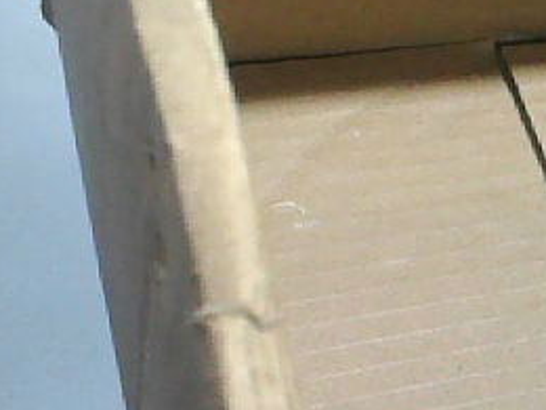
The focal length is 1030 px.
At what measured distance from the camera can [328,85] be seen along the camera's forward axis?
1.169 feet

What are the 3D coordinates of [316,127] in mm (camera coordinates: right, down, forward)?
(15, -26, 351)

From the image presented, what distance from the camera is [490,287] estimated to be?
0.322 m

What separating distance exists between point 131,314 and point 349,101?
211mm

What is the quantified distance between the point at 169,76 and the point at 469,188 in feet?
0.810

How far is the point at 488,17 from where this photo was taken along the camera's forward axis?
1.195 feet

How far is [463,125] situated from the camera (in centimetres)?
35.6

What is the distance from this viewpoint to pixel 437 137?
35.0 centimetres

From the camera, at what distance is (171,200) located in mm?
100

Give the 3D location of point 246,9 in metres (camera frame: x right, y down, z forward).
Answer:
(-0.008, -0.060, 0.319)

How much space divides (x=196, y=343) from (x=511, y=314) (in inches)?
9.34

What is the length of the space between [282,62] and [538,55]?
0.289 feet

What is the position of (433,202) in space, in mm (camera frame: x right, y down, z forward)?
(52, -1, 335)

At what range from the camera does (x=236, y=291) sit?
0.094m

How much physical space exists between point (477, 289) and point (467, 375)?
0.029 meters

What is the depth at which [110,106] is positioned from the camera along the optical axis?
0.128 meters

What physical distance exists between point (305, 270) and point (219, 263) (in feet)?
0.746

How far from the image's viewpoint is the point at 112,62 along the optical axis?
0.120 metres
